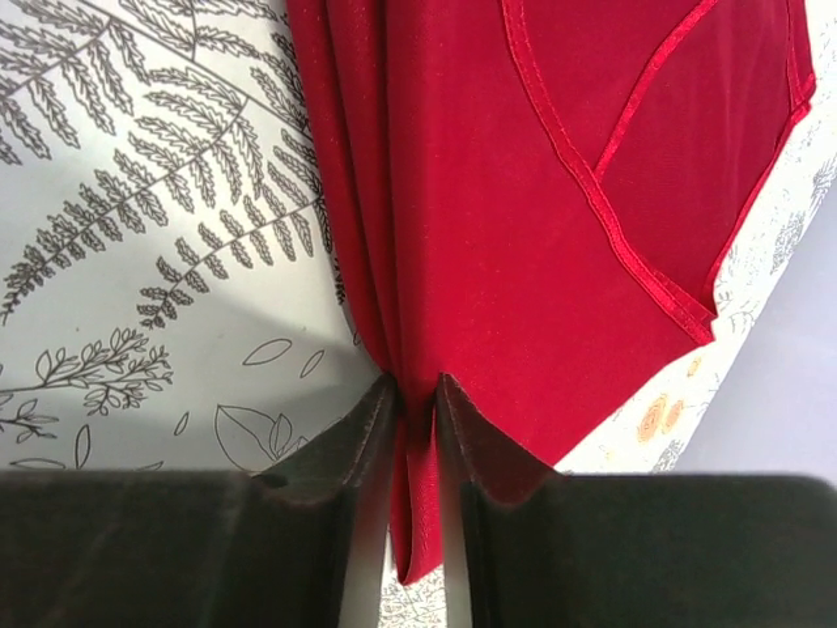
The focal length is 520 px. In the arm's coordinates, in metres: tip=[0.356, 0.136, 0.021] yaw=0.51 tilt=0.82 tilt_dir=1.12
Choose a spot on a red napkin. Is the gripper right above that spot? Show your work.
Red napkin: pixel (544, 169)
Where the gripper would land: (414, 385)
Offset right in the image: about 0.057 m
Offset up in the image: about 0.054 m
Image right, in the arm's axes = (cos(yaw), sin(yaw)) = (cos(0.51), sin(0.51)) = (0.873, 0.488)
Image up, in the arm's axes = (-sin(yaw), cos(yaw)) = (-0.488, 0.873)
Move = offset right * image right + offset up * image up = 0.057 * (0.873, 0.488) + 0.054 * (-0.488, 0.873) = (0.023, 0.075) m
New position = tip + move = (0.356, 0.136) + (0.023, 0.075) = (0.379, 0.211) m
Distance to move = sqrt(0.023^2 + 0.075^2) = 0.078 m
Lined up (within 0.02 m)? 0.078 >= 0.02, so no
